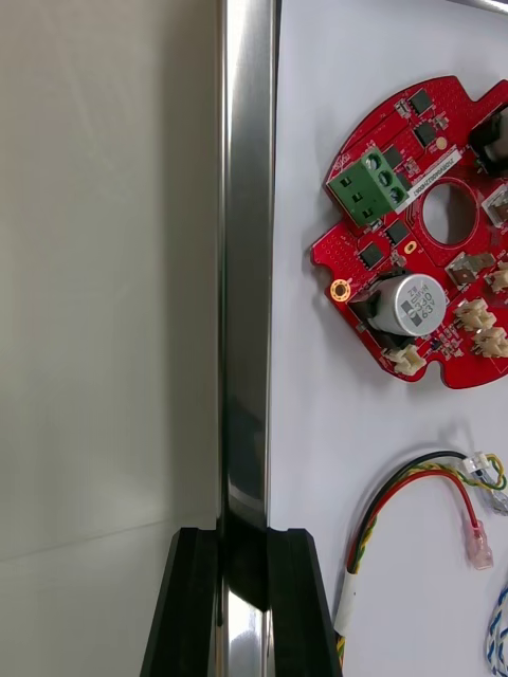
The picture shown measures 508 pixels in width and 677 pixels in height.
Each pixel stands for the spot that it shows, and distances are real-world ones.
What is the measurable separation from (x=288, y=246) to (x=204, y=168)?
0.116 feet

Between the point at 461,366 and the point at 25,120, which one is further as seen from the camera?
the point at 461,366

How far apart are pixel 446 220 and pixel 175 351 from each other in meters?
0.108

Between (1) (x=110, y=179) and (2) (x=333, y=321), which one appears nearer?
(1) (x=110, y=179)

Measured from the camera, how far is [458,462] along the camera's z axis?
0.168 metres

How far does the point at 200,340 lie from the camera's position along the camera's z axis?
0.132 m

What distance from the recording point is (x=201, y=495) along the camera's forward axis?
0.458 feet

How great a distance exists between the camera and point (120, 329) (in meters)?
0.124

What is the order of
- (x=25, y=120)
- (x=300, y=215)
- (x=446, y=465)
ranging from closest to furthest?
(x=25, y=120) < (x=300, y=215) < (x=446, y=465)

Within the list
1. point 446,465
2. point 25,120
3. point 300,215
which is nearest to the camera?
point 25,120

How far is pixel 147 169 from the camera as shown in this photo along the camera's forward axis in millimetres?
120

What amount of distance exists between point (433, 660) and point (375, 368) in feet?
0.467

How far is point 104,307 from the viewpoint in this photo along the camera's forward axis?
12.1 centimetres

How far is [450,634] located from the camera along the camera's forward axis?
0.186 meters

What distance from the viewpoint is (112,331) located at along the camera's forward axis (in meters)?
0.123

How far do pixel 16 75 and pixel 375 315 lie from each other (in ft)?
0.404

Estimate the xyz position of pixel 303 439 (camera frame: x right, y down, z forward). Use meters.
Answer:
(0.020, 0.036, 0.147)

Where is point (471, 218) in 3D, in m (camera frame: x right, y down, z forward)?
(0.082, -0.043, 0.150)

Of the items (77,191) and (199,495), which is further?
(199,495)

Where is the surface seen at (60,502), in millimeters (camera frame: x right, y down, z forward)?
(-56, 50, 126)

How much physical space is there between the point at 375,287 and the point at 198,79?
84 millimetres

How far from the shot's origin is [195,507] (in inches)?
5.49
